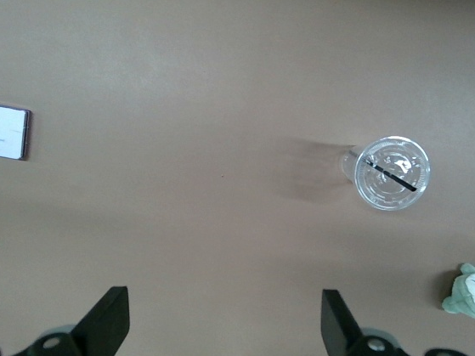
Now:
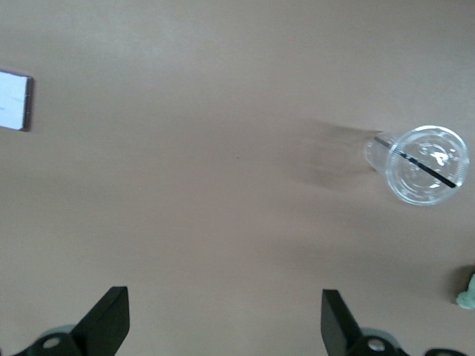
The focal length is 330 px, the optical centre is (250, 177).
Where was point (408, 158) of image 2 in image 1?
[374, 166]
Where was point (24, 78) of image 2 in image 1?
[23, 112]
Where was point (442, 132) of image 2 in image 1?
[403, 142]
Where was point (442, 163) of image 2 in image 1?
[405, 170]
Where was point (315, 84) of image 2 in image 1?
[290, 105]
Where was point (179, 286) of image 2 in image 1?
[172, 304]
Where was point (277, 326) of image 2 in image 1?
[269, 340]
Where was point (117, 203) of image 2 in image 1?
[110, 224]
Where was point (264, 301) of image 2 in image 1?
[255, 314]
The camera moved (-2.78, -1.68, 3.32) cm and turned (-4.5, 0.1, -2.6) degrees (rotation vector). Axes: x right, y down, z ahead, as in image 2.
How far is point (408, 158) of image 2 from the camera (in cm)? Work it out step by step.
Match in image 1: (374, 166)
Lens distortion: small
Without the rotation = (374, 166) rotated by (4.5, -0.1, 2.6) degrees = (375, 146)
Disparity in x = 375 - 408 = -33 px
Pixels from centre = 375 - 250 = 125 px
Depth = (focal length × move right - pixels from centre × move ahead) / disparity = (330 × (-2.78) - 125 × 3.32) / (-33) = (-917.4 - 415) / (-33) = -1332.4 / (-33) = 40.4 cm
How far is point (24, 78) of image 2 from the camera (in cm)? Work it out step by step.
Match in image 1: (23, 112)
Lens distortion: small
Without the rotation = (23, 112) rotated by (4.5, -0.1, 2.6) degrees = (21, 74)
Disparity in y = 74 - 78 = -4 px, too small to triangulate
Depth by eye ≈ 50.3 cm
